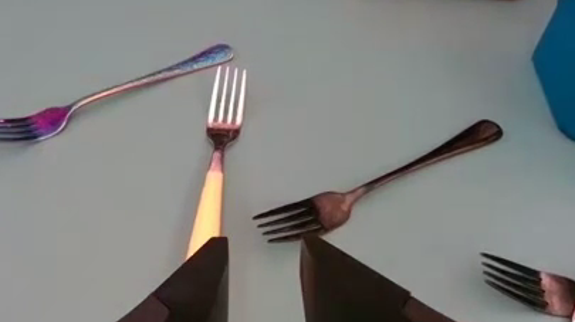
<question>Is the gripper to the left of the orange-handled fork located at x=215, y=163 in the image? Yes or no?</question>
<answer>no</answer>
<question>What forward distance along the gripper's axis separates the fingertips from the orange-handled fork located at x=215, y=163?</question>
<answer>approximately 185 mm</answer>
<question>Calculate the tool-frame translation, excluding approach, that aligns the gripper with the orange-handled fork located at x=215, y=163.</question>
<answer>14 mm to the left, 39 mm down</answer>
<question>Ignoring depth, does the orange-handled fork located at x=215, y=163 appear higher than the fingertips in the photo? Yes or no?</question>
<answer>yes</answer>
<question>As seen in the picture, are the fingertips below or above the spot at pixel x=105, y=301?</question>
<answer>above</answer>
